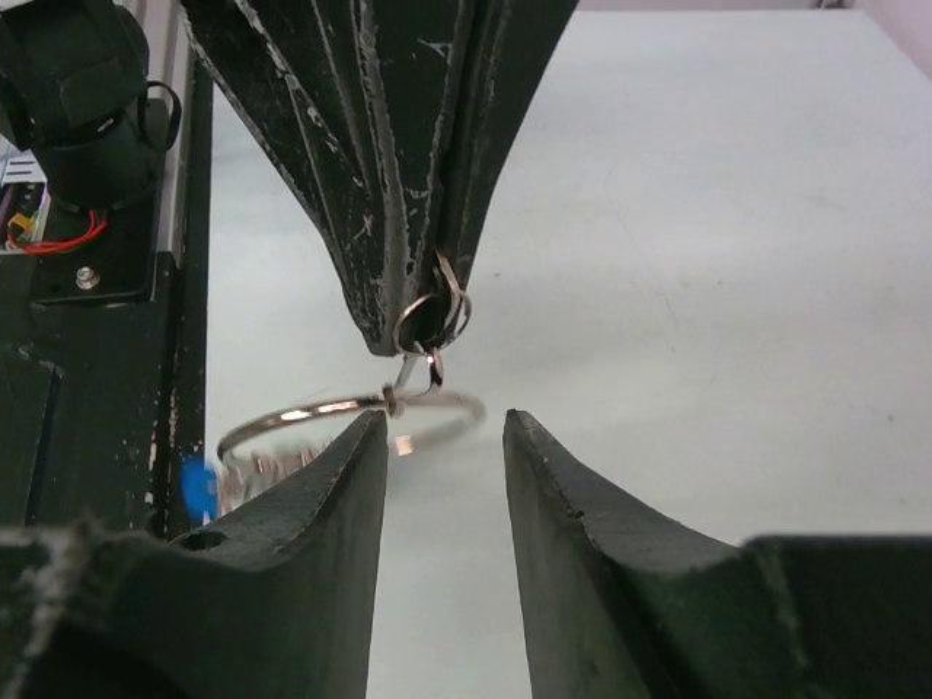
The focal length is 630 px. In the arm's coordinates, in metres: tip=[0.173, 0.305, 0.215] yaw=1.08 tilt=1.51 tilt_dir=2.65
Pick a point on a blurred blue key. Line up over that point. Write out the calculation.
Blurred blue key: pixel (197, 488)
Going straight down, the gripper lands at: (408, 620)
Offset right in the picture: about -0.117 m
Offset up in the picture: about 0.064 m
Picture right, in the arm's axes = (cos(yaw), sin(yaw)) = (cos(1.08), sin(1.08)) = (0.471, 0.882)
Picture up, in the arm's axes = (-sin(yaw), cos(yaw)) = (-0.882, 0.471)
Move = offset right * picture right + offset up * picture up = -0.117 * (0.471, 0.882) + 0.064 * (-0.882, 0.471) = (-0.112, -0.073) m
Goal = tip + move = (0.173, 0.305) + (-0.112, -0.073) = (0.061, 0.232) m
Length of the move = sqrt((-0.112)^2 + (-0.073)^2) = 0.134 m
Lined up already (within 0.02 m)? 0.134 >= 0.02, so no
